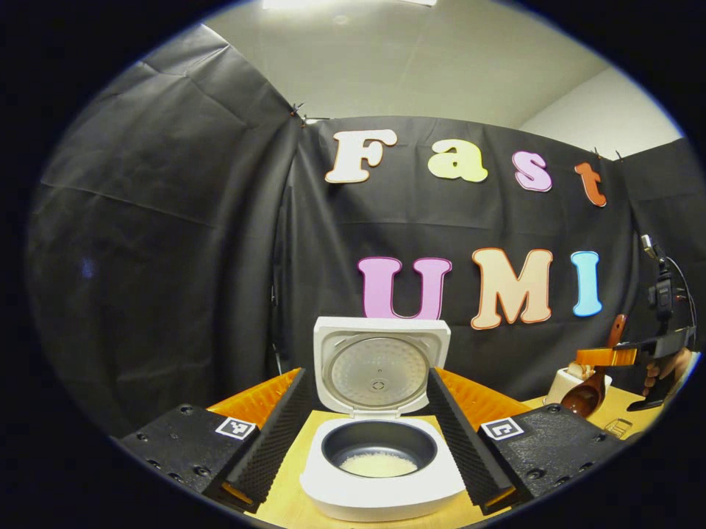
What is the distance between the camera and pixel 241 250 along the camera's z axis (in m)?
0.666

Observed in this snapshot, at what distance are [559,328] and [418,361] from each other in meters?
0.724

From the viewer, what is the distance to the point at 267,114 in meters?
0.680

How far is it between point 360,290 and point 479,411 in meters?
0.736

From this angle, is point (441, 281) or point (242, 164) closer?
point (242, 164)

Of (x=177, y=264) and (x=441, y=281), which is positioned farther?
(x=441, y=281)

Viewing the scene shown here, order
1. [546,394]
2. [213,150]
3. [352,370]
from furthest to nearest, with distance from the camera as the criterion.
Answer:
1. [546,394]
2. [213,150]
3. [352,370]

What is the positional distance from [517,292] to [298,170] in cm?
100.3

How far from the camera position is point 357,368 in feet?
1.265

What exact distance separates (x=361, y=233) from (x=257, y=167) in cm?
46.5

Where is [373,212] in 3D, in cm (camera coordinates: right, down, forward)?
(7.5, -21.6, 83.8)

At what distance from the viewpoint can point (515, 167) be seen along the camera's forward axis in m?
0.745

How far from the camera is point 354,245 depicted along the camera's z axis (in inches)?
33.01

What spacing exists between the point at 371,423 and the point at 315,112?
1516mm

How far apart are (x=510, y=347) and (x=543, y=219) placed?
22.88 inches

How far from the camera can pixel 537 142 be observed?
2.408ft

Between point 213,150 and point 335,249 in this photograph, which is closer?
point 213,150

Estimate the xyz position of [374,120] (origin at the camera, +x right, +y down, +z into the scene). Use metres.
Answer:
(0.089, -0.779, 0.922)

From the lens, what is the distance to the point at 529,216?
70.6 cm

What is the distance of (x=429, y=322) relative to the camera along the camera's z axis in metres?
0.375

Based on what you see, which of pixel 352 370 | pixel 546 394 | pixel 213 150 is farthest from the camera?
pixel 546 394

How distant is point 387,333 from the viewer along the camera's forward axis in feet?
1.207

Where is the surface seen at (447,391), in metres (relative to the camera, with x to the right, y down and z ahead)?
(0.051, 0.081, 0.105)
